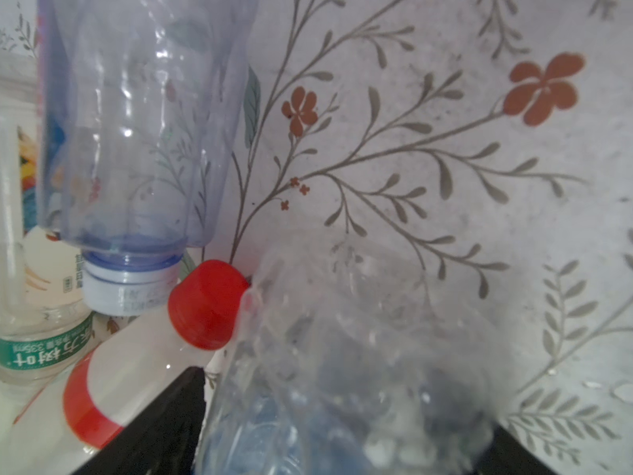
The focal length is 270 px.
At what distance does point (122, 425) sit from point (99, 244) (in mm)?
69

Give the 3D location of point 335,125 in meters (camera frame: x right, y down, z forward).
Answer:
(0.007, -0.039, 0.098)

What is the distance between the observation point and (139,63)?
7.2cm

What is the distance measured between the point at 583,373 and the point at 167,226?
14.0cm

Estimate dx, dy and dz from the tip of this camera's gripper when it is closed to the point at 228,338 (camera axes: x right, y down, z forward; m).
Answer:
(-0.033, -0.012, 0.008)

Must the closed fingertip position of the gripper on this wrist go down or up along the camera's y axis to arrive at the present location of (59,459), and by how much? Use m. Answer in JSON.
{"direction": "down", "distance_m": 0.033}

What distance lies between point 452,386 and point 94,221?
126mm

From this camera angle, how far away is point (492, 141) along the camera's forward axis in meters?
0.08

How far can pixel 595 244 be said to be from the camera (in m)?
0.08

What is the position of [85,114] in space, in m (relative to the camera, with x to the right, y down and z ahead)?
(-0.065, -0.032, 0.074)

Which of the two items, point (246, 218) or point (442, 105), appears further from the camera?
point (246, 218)

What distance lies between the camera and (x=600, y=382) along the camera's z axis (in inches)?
3.17

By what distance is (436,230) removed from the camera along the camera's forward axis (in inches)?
3.58

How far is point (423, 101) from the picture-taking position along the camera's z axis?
0.285 ft

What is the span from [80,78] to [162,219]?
0.135ft

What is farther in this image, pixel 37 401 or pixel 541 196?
pixel 37 401

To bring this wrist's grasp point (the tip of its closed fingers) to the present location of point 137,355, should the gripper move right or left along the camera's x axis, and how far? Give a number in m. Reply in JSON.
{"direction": "left", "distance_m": 0.068}

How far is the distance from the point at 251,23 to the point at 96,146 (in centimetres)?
7.2

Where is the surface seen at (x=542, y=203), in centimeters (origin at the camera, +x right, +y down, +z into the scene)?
(6.8, -1.0, 7.9)

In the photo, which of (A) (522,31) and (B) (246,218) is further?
(B) (246,218)

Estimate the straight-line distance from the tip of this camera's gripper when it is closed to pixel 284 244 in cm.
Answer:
5.1

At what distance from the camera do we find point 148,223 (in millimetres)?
87

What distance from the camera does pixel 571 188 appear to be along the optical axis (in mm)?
76

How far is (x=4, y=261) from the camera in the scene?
0.10 metres
